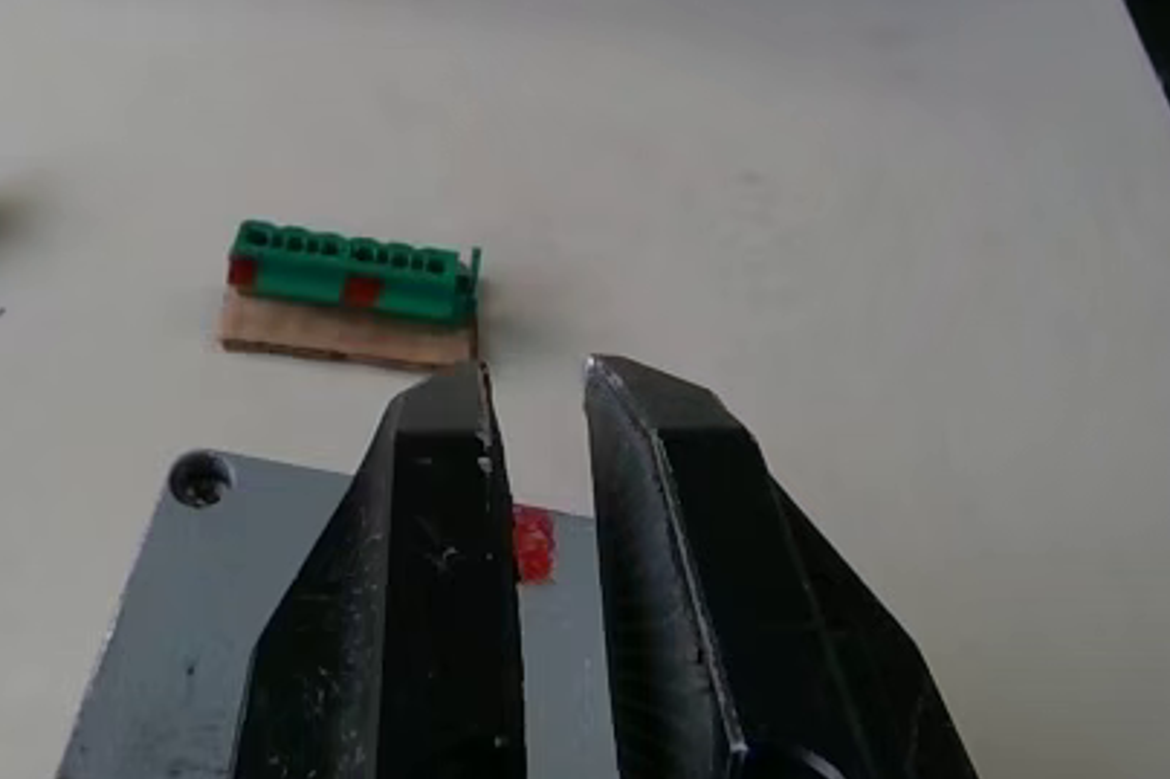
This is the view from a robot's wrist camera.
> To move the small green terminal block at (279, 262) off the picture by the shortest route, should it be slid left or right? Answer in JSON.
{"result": "left"}
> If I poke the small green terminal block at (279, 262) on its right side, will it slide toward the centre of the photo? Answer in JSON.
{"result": "no"}
